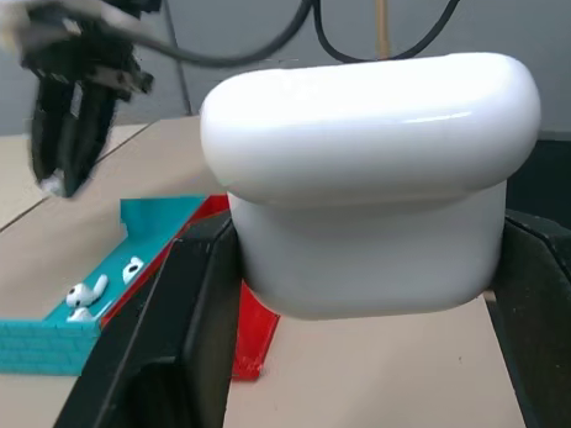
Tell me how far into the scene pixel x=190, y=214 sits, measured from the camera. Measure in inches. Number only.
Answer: 14.0
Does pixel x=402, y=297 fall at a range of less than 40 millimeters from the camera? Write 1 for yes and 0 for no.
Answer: 0
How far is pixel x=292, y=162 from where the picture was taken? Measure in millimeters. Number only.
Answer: 70
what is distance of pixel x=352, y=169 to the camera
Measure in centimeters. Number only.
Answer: 6.9
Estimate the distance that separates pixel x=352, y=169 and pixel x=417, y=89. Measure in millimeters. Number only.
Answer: 15
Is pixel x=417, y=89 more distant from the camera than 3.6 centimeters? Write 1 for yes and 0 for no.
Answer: 1
